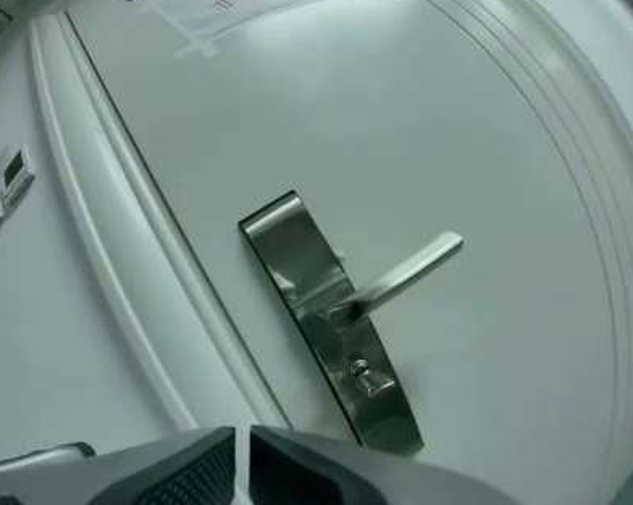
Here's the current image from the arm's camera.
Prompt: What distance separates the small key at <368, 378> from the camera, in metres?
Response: 0.236m

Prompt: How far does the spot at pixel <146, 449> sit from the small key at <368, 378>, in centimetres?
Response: 22.4cm

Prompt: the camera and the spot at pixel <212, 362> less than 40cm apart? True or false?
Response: true

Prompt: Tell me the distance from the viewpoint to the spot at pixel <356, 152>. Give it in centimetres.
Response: 28.1cm

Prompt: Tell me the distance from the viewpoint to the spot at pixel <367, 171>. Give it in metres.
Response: 0.279m

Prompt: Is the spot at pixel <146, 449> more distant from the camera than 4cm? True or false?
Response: true

